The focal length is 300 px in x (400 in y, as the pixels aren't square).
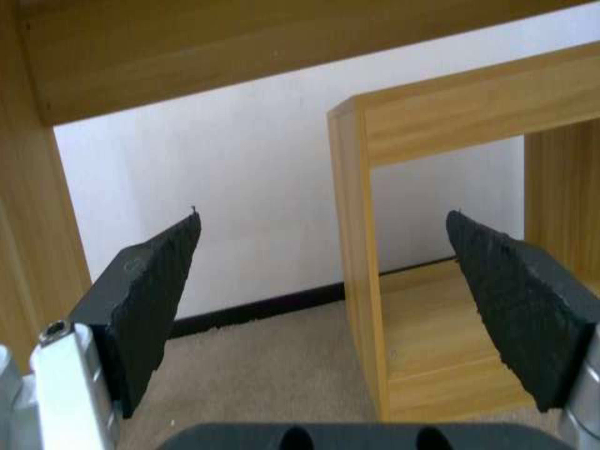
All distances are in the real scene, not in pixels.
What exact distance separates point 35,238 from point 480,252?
76.3 centimetres

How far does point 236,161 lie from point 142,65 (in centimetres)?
35.3

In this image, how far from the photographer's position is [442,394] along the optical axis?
0.54 metres

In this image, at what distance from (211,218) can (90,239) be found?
40.5cm

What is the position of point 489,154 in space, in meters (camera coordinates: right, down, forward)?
(0.584, -0.163, 0.930)

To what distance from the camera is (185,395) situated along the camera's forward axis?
2.561 ft

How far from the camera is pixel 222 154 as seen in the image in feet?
3.08

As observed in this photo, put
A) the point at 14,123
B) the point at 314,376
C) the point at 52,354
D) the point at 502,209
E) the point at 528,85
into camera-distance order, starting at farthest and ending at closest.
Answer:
the point at 502,209 → the point at 314,376 → the point at 14,123 → the point at 528,85 → the point at 52,354

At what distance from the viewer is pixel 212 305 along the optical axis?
1.04 metres

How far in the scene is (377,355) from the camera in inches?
20.91

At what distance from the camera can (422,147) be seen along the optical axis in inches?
17.53

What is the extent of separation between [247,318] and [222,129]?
1.570 feet

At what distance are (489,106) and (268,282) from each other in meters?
0.75

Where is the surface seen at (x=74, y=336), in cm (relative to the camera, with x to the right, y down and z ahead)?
(-5.1, 1.9, 6.8)

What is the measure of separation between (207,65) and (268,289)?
57.5 centimetres

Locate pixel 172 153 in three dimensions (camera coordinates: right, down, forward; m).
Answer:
(-0.400, -0.166, 0.935)

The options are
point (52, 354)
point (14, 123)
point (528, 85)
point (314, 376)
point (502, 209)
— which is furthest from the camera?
point (502, 209)

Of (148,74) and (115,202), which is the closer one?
(148,74)

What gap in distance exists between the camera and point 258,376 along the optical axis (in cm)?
79.3

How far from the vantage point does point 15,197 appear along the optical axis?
55.7 cm

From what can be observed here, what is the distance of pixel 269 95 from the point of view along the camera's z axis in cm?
90.7

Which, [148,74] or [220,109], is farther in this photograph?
[220,109]

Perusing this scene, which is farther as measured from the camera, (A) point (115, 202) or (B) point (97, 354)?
(A) point (115, 202)
